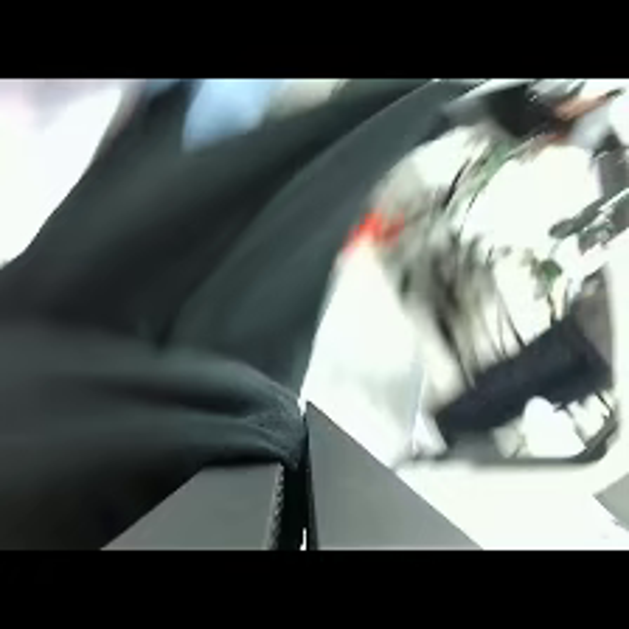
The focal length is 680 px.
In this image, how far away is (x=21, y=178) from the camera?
683 millimetres
